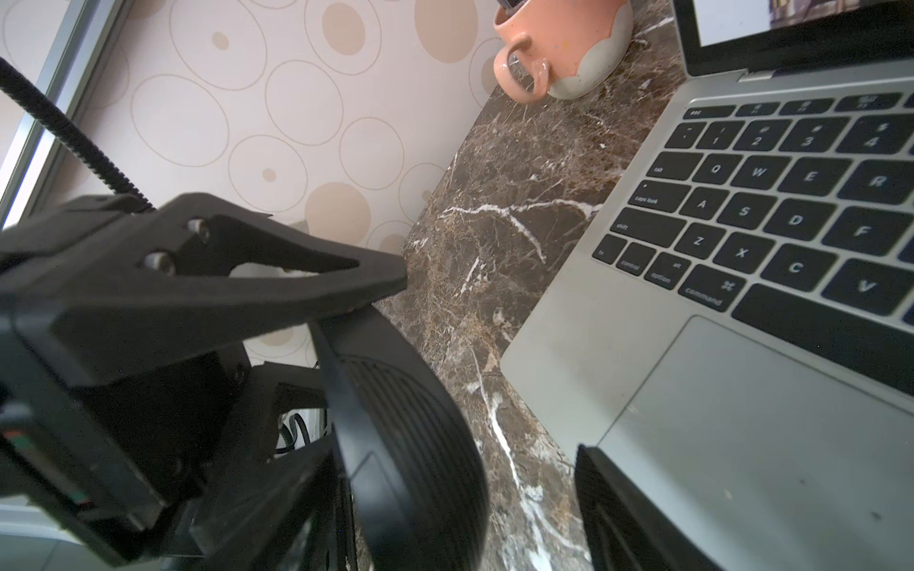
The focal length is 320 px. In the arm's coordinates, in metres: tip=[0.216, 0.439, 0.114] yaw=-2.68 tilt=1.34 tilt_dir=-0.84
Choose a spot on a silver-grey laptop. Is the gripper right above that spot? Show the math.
Silver-grey laptop: pixel (712, 348)
Spot straight below the gripper: (457, 466)
Offset right in the picture ≈ 0.063 m
Offset up in the picture ≈ 0.047 m
Picture right, in the arm's axes = (cos(yaw), sin(yaw)) = (cos(-2.68), sin(-2.68)) = (-0.895, -0.445)
Picture up, in the arm's axes = (-sin(yaw), cos(yaw)) = (0.445, -0.895)
Move = offset right × picture right + offset up × picture up = 0.063 × (-0.895, -0.445) + 0.047 × (0.445, -0.895) = (-0.035, -0.070) m
Target = tip + move = (0.216, 0.439) + (-0.035, -0.070) = (0.181, 0.369) m
Distance to move = √((-0.035)² + (-0.070)²) = 0.078 m
Lined up (within 0.02 m)? 0.078 ≥ 0.02, so no
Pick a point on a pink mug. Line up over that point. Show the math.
Pink mug: pixel (569, 38)
Spot straight below the gripper: (457, 466)
Offset right in the picture ≈ 0.090 m
Offset up in the picture ≈ 0.276 m
Picture right, in the arm's axes = (cos(yaw), sin(yaw)) = (cos(-2.68), sin(-2.68)) = (-0.895, -0.445)
Picture up, in the arm's axes = (-sin(yaw), cos(yaw)) = (0.445, -0.895)
Move = offset right × picture right + offset up × picture up = 0.090 × (-0.895, -0.445) + 0.276 × (0.445, -0.895) = (0.042, -0.287) m
Target = tip + move = (0.216, 0.439) + (0.042, -0.287) = (0.258, 0.152) m
Distance to move = √(0.042² + (-0.287)²) = 0.290 m
Lined up before moving (within 0.02 m)? 0.290 ≥ 0.02, so no
